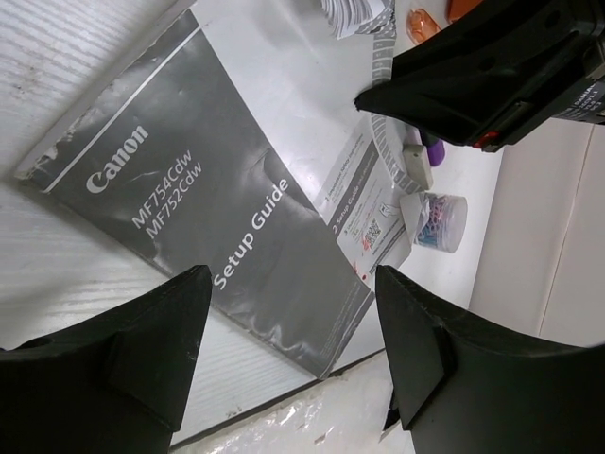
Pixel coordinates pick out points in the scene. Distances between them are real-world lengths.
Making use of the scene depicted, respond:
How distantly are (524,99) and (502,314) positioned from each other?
67.4cm

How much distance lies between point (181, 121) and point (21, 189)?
6.7cm

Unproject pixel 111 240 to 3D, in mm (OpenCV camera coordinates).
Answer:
(-79, 3, 150)

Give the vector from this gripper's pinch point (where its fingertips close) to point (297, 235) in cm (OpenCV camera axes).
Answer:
(0.1, -1.4, 8.8)

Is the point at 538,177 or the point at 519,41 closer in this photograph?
the point at 519,41

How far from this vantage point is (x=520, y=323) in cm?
75.0

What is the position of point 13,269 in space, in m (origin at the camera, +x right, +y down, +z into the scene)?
(-0.100, 0.013, 0.125)

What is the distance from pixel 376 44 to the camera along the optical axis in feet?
0.768

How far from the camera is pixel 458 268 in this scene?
648 mm

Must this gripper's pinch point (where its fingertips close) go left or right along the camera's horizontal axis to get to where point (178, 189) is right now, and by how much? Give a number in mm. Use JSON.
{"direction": "left", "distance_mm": 52}

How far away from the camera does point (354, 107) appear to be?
24.9 centimetres

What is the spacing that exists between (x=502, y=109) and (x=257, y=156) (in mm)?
148

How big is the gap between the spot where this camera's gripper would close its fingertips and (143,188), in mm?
70

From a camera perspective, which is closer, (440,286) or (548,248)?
(440,286)

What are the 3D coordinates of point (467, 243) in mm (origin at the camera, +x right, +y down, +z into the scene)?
(293, 20, 665)

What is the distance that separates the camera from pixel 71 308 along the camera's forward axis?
0.143 metres

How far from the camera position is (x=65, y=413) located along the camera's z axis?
0.204 feet

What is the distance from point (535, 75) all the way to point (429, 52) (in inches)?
2.42

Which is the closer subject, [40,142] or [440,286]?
[40,142]

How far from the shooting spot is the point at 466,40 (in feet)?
0.705

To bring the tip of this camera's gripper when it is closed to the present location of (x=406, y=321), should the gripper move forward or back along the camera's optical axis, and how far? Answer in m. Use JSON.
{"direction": "back", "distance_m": 0.046}

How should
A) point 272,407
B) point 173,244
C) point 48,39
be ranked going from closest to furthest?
point 48,39 → point 173,244 → point 272,407

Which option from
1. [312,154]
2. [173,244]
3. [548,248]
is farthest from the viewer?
[548,248]

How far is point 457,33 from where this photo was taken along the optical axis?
8.50 inches

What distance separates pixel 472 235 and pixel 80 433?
707 mm

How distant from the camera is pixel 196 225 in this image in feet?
0.587

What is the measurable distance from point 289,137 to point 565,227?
72.0 centimetres
